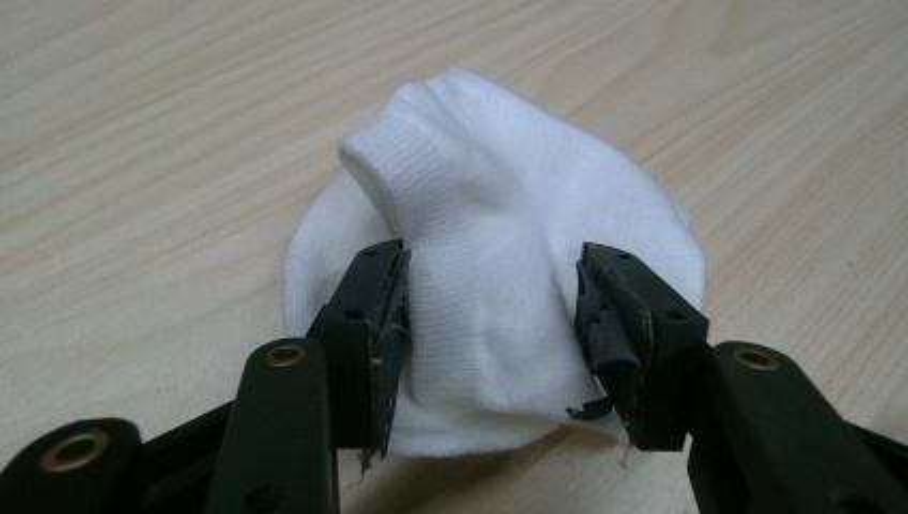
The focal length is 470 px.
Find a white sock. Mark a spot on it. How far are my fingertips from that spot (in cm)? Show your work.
Where the fingertips would meet: at (493, 288), depth ≈ 11.4 cm
White sock: at (493, 185), depth ≈ 9.3 cm
Ahead = object depth − fingertip depth = 9.3 − 11.4 = -2.1 cm
Right of the fingertips ≈ -0.2 cm
Down from the fingertips ≈ -2.2 cm
Total distance = √(ahead² + right² + down²) = √((-2.1)² + (-0.2)² + (-2.2)²) = 3.0 cm
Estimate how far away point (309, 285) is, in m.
0.097
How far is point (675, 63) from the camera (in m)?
0.167
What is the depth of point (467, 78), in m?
0.112
